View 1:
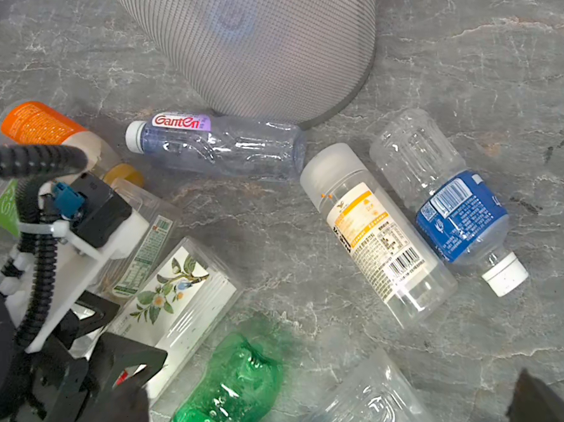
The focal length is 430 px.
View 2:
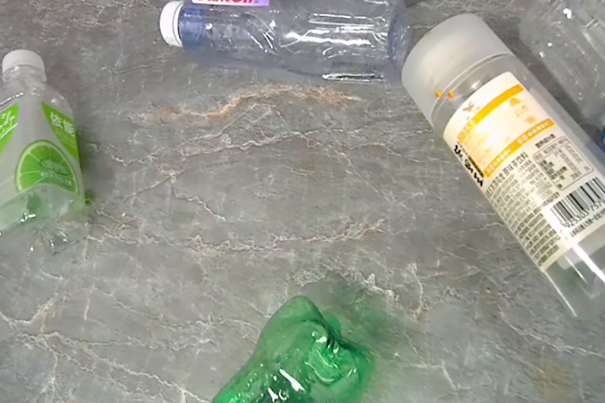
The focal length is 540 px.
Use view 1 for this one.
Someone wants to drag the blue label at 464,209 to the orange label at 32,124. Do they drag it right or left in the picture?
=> Left
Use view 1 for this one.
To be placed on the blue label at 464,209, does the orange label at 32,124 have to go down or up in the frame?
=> Down
